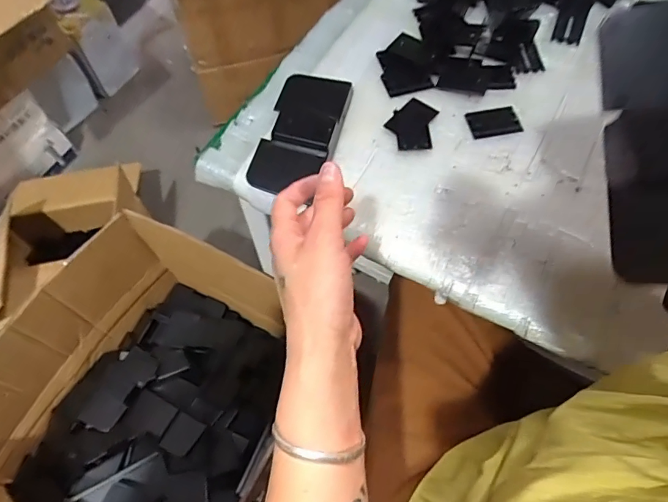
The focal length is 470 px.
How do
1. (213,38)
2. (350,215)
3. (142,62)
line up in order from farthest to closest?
(142,62), (213,38), (350,215)

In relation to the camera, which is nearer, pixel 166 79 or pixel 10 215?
pixel 10 215

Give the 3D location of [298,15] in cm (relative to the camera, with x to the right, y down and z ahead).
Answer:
(-9.4, -63.0, 127.0)

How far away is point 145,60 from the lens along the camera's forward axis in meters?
1.63

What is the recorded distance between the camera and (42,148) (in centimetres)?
140.0

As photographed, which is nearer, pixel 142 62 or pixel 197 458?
pixel 197 458

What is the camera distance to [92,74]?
1537 millimetres

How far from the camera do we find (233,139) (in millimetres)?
522

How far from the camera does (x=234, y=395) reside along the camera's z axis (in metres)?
1.00

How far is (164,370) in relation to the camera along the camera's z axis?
99.2cm

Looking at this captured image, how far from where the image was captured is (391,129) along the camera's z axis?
0.51 m

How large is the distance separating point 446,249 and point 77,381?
87.7 cm

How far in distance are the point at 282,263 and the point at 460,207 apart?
0.780ft

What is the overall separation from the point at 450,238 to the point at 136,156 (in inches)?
58.65

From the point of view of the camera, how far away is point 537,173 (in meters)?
0.48

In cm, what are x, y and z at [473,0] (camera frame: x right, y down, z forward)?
(17.2, -30.8, 58.5)

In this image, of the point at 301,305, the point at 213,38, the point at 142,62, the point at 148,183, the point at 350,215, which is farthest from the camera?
the point at 142,62

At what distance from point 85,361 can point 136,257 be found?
0.795ft

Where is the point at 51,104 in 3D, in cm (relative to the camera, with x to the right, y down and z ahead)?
(-82.5, -42.7, 138.4)

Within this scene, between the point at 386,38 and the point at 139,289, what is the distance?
756 millimetres

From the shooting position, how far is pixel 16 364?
2.718ft

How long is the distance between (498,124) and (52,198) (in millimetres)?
1161

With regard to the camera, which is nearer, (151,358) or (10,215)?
(151,358)
